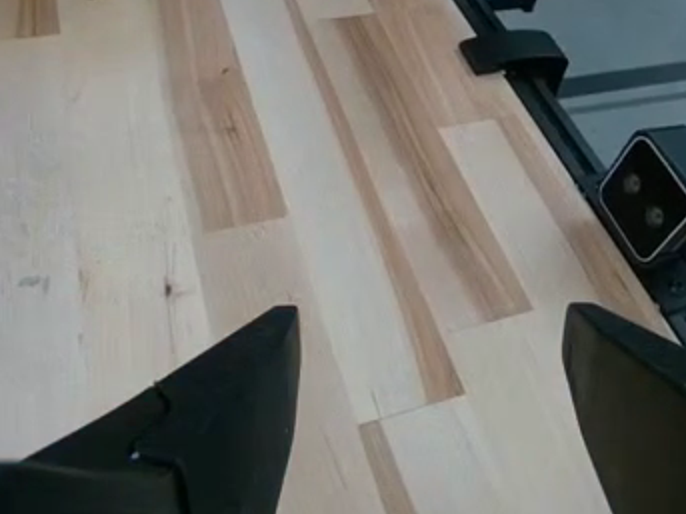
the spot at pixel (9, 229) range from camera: 28 cm
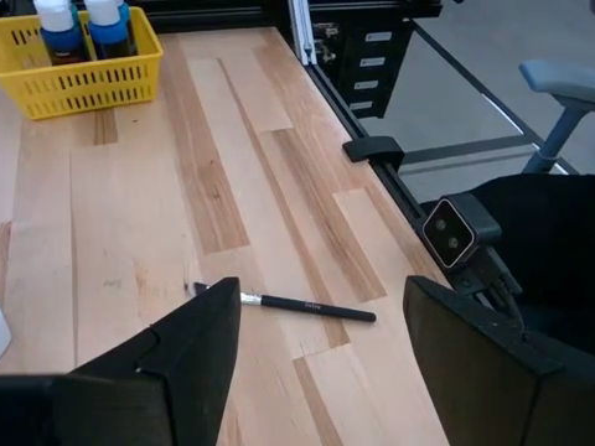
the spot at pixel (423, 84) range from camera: 225 cm
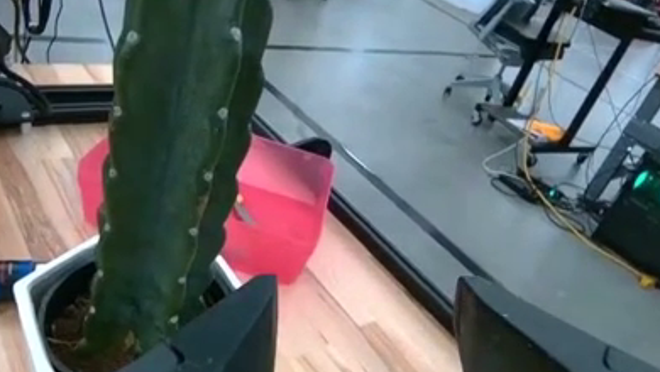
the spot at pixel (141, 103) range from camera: 23 cm
